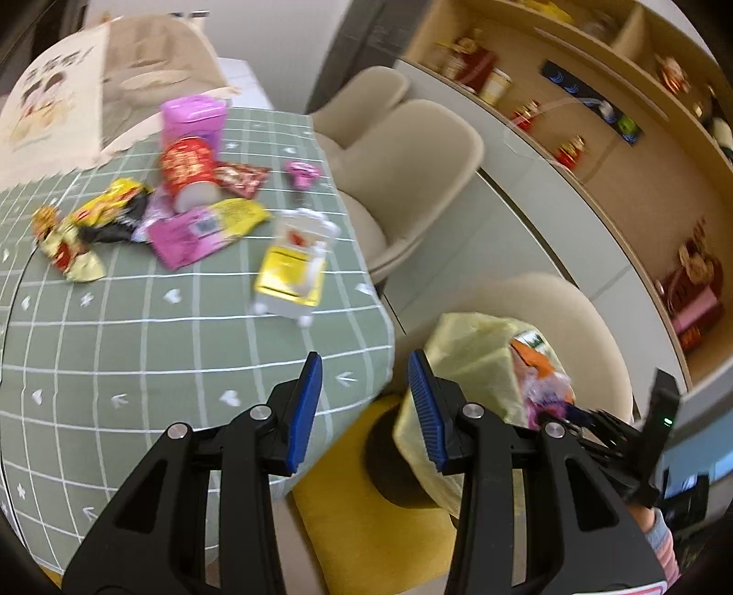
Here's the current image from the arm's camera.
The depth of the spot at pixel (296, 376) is 0.224 meters.
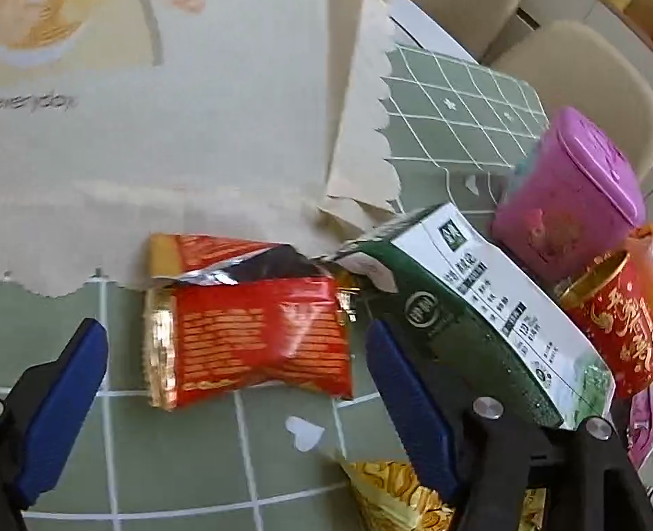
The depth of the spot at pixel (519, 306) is 0.179 meters.
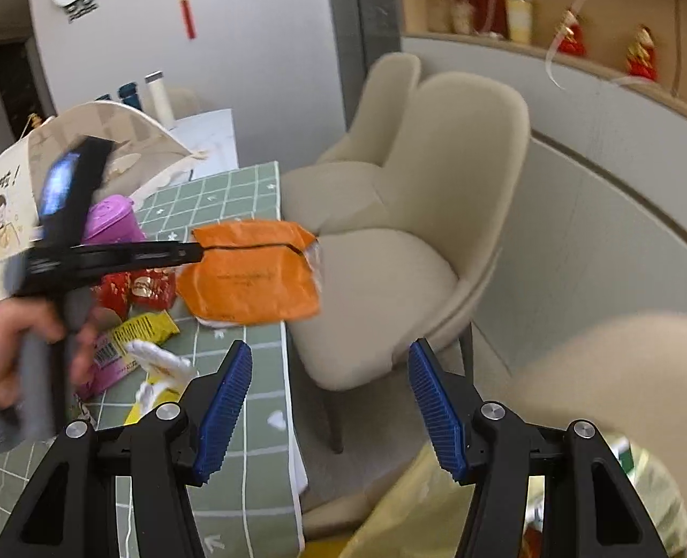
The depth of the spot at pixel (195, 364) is 0.269 meters.
